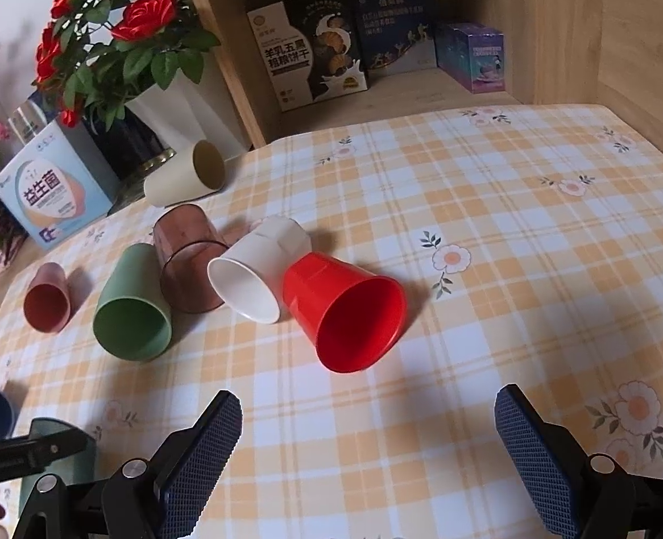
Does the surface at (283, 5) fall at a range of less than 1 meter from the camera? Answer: Yes
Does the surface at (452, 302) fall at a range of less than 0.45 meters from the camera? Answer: Yes
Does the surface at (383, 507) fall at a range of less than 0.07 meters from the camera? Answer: No
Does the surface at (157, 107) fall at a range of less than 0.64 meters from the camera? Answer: Yes
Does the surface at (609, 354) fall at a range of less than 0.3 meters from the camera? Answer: Yes
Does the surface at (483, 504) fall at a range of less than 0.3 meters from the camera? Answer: Yes
